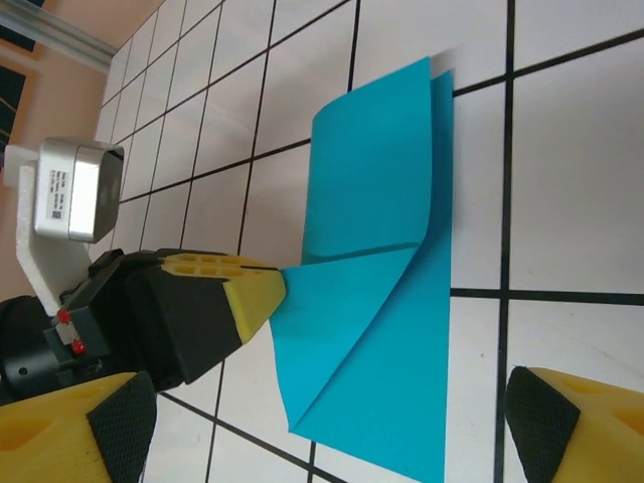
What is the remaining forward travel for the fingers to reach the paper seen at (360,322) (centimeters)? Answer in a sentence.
The approach depth from the fingertips to the paper seen at (360,322) is about 9.5 centimeters.
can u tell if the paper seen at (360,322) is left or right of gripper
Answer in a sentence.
The paper seen at (360,322) is positioned to the gripper's right.
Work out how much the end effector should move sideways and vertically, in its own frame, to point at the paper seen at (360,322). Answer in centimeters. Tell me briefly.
You'd move 1.7 centimeters to the right and 5.2 centimeters down.
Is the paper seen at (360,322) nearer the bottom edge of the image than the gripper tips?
No.
